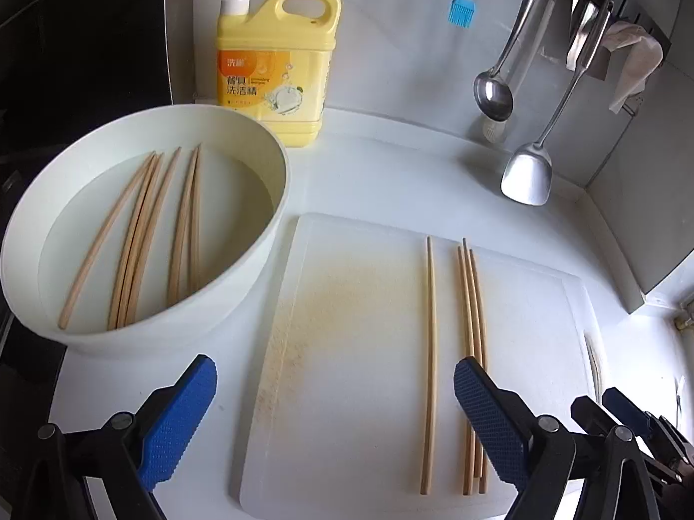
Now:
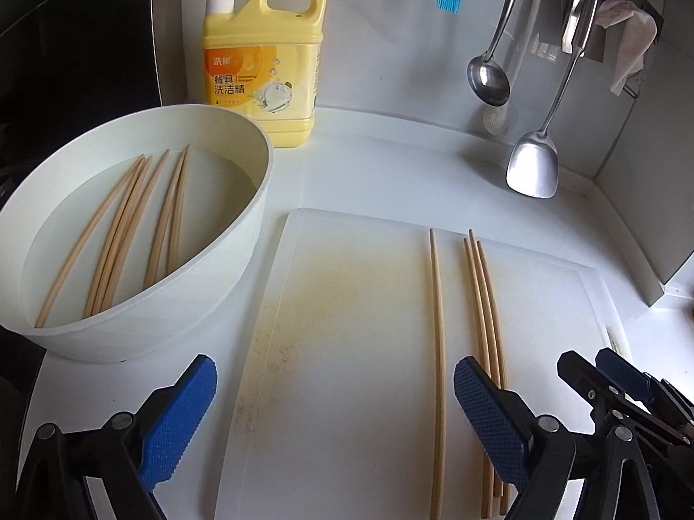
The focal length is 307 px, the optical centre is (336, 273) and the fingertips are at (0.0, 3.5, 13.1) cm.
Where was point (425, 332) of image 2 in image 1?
[420, 335]
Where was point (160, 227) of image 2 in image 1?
[179, 228]
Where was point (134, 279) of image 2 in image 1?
[156, 280]
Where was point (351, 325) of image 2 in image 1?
[357, 326]
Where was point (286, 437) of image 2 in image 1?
[302, 423]
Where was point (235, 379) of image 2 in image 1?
[254, 372]
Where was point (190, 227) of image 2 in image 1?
[208, 229]
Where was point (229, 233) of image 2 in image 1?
[256, 248]
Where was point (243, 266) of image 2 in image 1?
[259, 270]
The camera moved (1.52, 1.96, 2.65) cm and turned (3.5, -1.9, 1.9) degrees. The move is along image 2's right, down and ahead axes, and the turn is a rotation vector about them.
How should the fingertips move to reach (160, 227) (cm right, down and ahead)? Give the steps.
Match in image 1: (179, 228)
Lens distortion: too large to triangulate
Estimated depth ≈ 22.7 cm
Right of the camera ≈ -14.8 cm
Down from the camera ≈ -3.9 cm
From the fingertips = (right, down, depth) - fingertips = (-14.8, -3.9, 22.7) - (0.0, 3.5, 13.1) = (-14.8, -7.4, 9.6) cm
Between the fingers? no
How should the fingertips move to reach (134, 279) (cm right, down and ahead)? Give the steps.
Match in image 1: (156, 280)
Lens distortion: too large to triangulate
Estimated depth ≈ 19.5 cm
Right of the camera ≈ -15.2 cm
Down from the camera ≈ 0.5 cm
From the fingertips = (right, down, depth) - fingertips = (-15.2, 0.5, 19.5) - (0.0, 3.5, 13.1) = (-15.2, -3.0, 6.4) cm
Between the fingers? no
